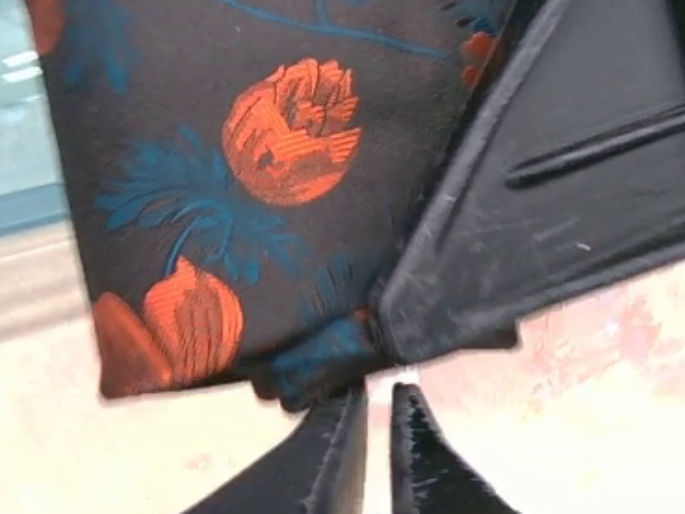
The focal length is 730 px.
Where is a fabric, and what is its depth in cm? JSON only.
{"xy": [264, 34], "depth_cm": 11.0}
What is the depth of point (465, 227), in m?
0.121
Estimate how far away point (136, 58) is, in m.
0.106
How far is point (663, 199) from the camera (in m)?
0.135
